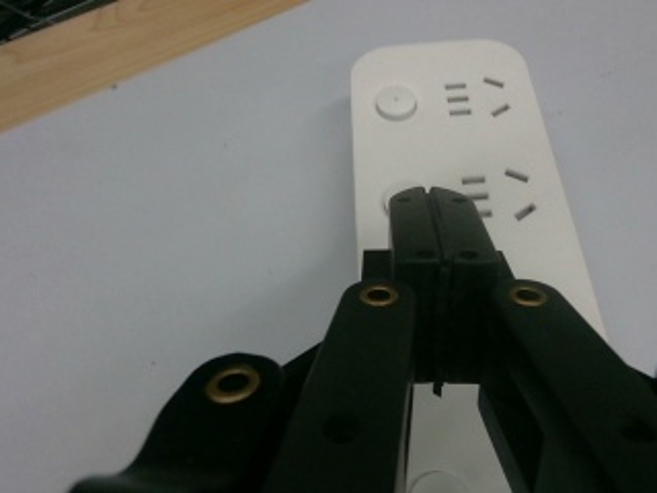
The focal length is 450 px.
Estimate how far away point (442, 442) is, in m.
0.10
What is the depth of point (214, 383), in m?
0.06
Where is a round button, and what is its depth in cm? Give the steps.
Position in the image: (395, 99)
Endpoints: (376, 103), (415, 103)
Apparent size = 415 − 376 = 39 px
Physical size ≈ 1.5 cm
Depth = focal length × physical size ÷ apparent size = 450 × 1.5 ÷ 39 = 17.3 cm
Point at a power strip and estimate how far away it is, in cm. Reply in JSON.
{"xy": [446, 116], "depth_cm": 16.3}
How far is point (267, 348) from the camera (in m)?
0.15
